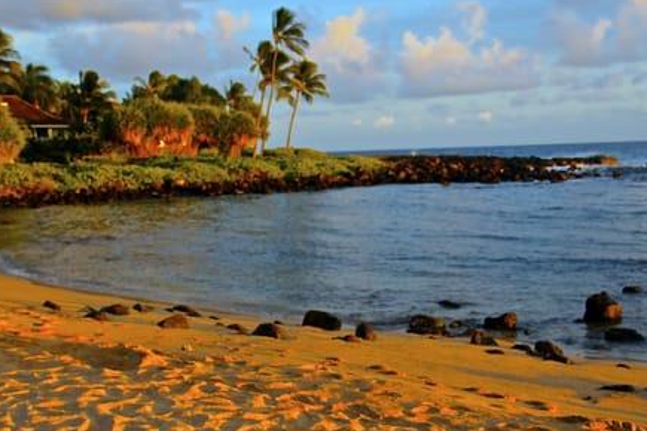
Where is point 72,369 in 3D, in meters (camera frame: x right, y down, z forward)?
(-2.48, 1.52, 7.48)

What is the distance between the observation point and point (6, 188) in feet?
122

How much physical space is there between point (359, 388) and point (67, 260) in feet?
44.1

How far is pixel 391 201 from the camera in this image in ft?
132

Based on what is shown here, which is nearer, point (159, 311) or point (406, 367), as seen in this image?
point (406, 367)

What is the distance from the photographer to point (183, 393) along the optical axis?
6.75 metres

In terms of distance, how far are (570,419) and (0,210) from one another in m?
30.8

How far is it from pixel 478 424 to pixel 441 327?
5.14 meters

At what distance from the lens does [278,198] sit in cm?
4225

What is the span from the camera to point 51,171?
40824 mm

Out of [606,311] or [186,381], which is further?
[606,311]

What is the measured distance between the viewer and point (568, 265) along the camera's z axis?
1806cm

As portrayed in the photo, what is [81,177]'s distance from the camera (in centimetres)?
4143

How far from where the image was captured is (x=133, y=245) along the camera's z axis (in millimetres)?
21731

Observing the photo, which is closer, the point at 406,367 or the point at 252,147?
the point at 406,367

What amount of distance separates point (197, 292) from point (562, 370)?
26.7 ft

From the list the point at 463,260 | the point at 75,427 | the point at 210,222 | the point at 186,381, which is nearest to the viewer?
the point at 75,427

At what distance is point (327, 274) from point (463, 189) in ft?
111

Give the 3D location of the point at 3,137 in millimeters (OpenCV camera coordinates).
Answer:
(-17202, -4200, 40792)

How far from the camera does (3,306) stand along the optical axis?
37.8 feet

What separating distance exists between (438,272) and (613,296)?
4043mm

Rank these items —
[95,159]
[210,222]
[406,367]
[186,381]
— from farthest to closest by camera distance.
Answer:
[95,159] → [210,222] → [406,367] → [186,381]

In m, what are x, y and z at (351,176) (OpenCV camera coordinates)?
(2.16, -3.01, 57.61)
